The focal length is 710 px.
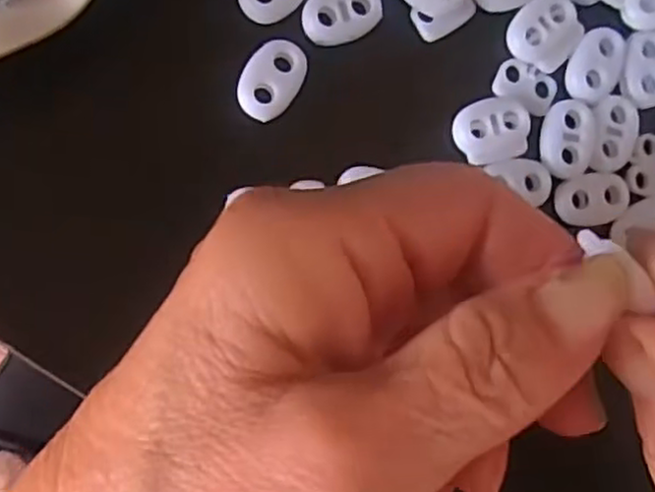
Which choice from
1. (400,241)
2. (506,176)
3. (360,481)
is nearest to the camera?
(360,481)

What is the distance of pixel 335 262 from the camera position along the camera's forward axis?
0.112m

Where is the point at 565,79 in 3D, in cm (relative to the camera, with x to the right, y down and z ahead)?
(7.0, -4.9, 21.7)

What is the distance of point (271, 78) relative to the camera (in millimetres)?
195

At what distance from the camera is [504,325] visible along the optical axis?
11.5 centimetres

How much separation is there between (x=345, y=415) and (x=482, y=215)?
1.93 inches

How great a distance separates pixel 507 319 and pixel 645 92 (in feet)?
0.440

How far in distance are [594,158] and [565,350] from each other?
0.368ft

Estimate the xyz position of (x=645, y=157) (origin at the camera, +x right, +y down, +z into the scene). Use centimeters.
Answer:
(9.6, -2.6, 22.0)

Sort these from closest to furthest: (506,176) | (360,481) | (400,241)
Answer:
(360,481), (400,241), (506,176)

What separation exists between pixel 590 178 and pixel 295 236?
132 millimetres

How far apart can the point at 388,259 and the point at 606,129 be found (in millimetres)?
125

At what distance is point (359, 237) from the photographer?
115mm

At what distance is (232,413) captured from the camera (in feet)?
0.340

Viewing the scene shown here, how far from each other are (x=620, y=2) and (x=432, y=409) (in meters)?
0.162

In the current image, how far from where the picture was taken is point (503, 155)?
0.682 ft

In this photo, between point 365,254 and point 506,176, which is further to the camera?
point 506,176

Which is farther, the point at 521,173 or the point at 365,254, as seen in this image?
the point at 521,173

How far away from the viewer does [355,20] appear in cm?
20.1

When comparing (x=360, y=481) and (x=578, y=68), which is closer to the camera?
(x=360, y=481)

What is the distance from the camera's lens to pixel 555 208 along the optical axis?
21.3 centimetres

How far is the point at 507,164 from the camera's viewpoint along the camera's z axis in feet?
0.683

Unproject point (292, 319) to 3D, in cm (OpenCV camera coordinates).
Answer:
(-0.5, 1.1, 10.8)
